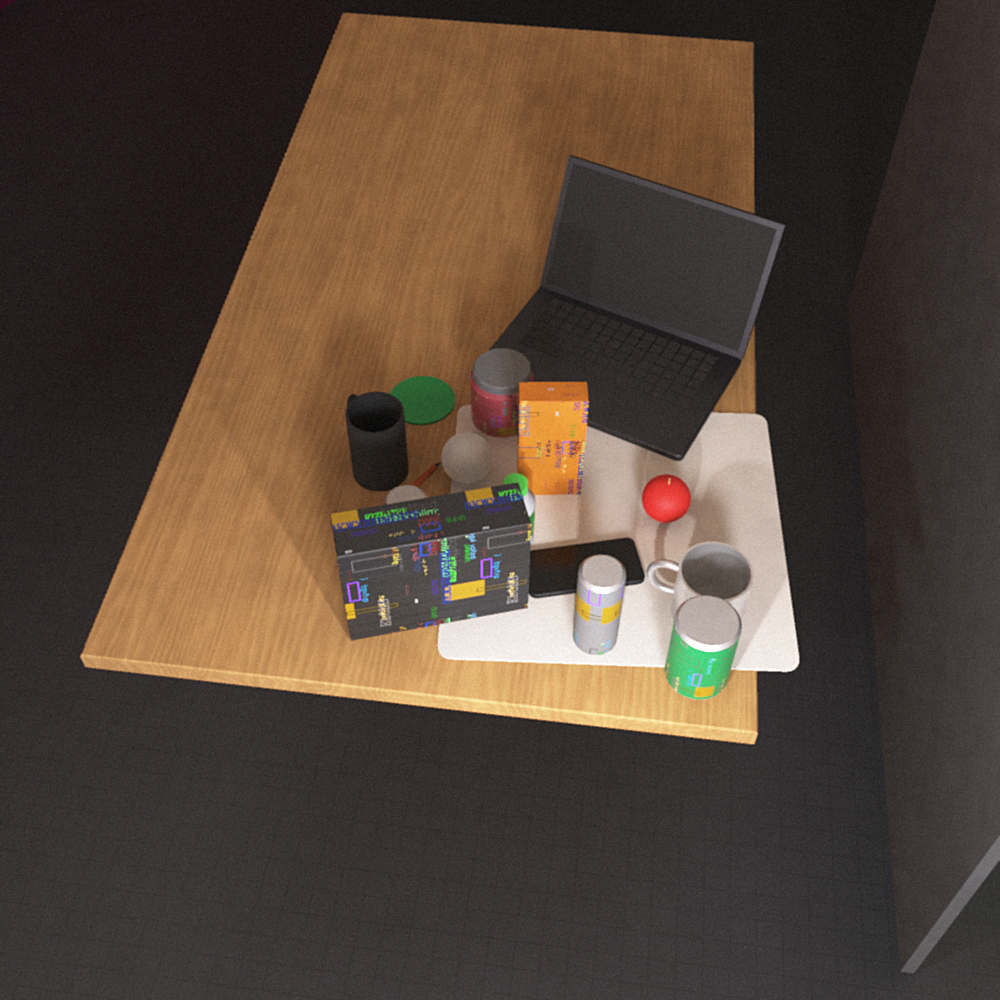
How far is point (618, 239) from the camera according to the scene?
1.779m

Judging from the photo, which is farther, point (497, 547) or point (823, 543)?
point (823, 543)

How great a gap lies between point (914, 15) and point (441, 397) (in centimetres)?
263.0

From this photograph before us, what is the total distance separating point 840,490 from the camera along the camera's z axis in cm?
244.9

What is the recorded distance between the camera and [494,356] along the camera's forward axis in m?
1.643

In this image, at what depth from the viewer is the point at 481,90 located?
87.76 inches

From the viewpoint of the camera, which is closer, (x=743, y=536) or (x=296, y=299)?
(x=743, y=536)

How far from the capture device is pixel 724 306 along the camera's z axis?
1746 millimetres

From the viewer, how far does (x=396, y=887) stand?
6.311 feet

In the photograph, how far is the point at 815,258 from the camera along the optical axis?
2.908 metres

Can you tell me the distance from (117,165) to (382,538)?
7.059ft

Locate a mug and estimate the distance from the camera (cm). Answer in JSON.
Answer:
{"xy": [377, 450], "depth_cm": 155.9}

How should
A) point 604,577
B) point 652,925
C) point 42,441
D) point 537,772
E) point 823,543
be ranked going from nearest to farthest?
point 604,577 < point 652,925 < point 537,772 < point 823,543 < point 42,441

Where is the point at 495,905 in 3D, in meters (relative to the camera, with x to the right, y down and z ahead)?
(-0.007, 0.626, 1.906)

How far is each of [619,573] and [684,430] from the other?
37.2 cm

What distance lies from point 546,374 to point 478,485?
8.57 inches

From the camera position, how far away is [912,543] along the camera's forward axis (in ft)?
6.645

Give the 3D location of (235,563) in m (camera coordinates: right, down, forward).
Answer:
(-0.330, 0.079, 1.544)
